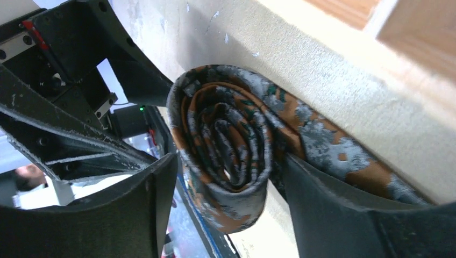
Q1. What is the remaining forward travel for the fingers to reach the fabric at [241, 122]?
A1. 0.018 metres

